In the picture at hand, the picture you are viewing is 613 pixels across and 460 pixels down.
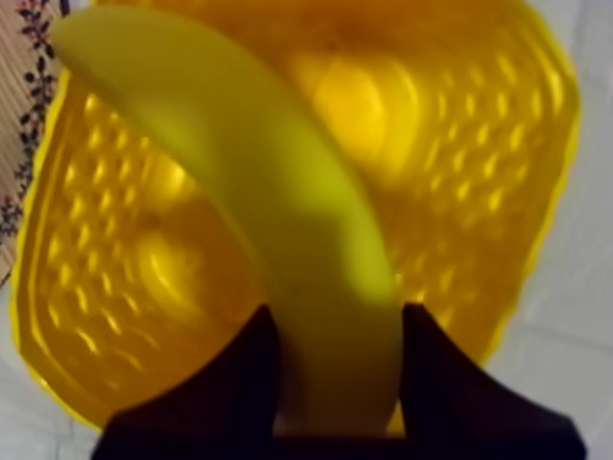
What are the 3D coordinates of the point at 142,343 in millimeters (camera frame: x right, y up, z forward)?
(-80, -54, 216)

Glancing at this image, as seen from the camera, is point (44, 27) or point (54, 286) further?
point (44, 27)

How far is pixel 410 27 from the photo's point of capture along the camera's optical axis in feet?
0.685

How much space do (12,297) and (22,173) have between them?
10.9cm

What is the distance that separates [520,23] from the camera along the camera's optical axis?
0.512 feet

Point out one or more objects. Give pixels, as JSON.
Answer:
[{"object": "curved yellow banana", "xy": [253, 184]}]

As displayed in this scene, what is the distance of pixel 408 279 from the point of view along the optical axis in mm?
239

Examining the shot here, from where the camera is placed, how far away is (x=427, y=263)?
0.755ft

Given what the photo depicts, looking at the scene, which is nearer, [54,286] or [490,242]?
[54,286]

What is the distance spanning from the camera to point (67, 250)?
17.6 cm

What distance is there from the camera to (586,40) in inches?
10.17

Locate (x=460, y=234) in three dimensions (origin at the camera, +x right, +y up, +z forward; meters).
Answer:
(0.072, -0.002, 0.216)

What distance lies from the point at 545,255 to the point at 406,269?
0.113m

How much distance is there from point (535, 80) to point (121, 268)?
0.697ft

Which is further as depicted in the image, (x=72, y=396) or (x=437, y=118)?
(x=437, y=118)

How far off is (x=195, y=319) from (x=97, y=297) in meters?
0.062

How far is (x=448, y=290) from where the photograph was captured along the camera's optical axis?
21.3 centimetres

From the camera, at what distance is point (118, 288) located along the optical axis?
22.3 cm
